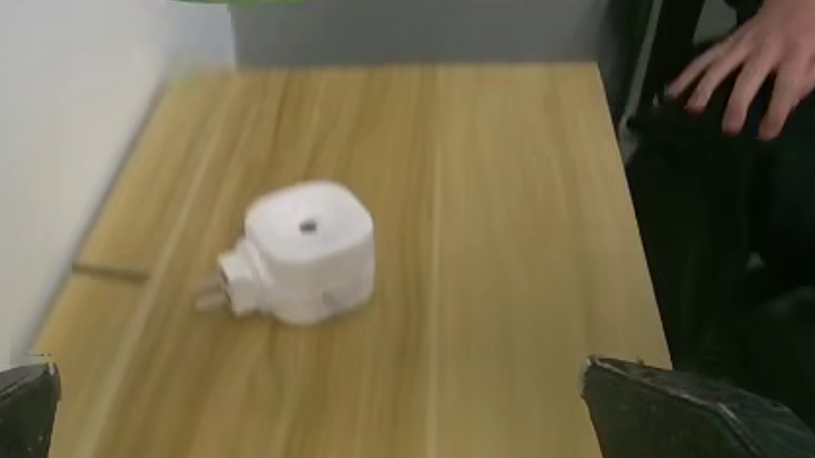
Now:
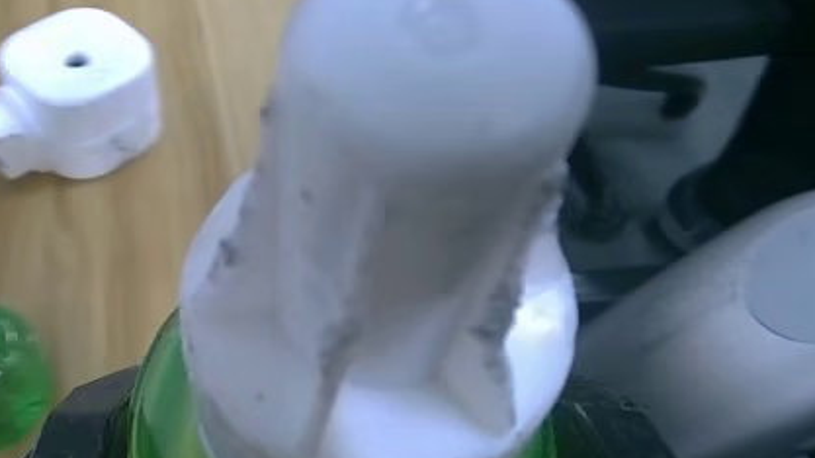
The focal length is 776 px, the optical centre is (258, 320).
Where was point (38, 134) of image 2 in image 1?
[263, 281]
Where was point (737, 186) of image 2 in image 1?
out of view
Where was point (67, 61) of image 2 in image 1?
[300, 225]
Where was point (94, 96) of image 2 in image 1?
[315, 258]
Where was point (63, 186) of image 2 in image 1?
[277, 329]
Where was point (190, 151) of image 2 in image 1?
[394, 315]
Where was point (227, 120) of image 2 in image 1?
[435, 292]
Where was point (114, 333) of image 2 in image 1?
out of view
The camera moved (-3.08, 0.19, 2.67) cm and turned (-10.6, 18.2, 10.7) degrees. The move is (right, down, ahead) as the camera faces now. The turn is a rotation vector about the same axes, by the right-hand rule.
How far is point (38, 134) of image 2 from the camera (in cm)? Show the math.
Match in image 1: (263, 281)
Lens distortion: small
With the camera's turn undone = (263, 281) rotated by (10.6, -18.2, -10.7) degrees = (-17, 152)
Parallax in x = -17 - 38 = -55 px
Pixels from centre = -17 - 258 = -275 px
Depth = (focal length * move right - pixels from centre * move ahead) / parallax = (776 * (-3.08) - (-275) * 2.67) / (-55) = (-2390.08 - (-734.25)) / (-55) = -1655.83 / (-55) = 30.1 cm
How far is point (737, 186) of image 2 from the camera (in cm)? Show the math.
Match in image 1: out of view, so can't triangulate
Estimated depth: about 91.3 cm
